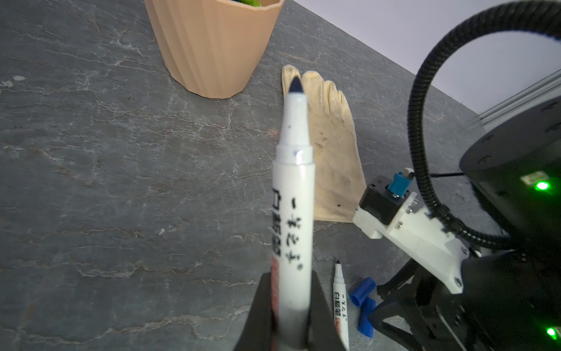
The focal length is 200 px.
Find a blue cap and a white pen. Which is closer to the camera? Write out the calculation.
Blue cap: at (359, 295), depth ≈ 22.2 cm
White pen: at (293, 165), depth ≈ 5.5 cm
Compare the depths: 5.5 < 22.2
Closer: white pen
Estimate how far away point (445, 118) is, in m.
0.53
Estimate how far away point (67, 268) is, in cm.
15.0
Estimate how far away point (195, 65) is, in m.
0.20
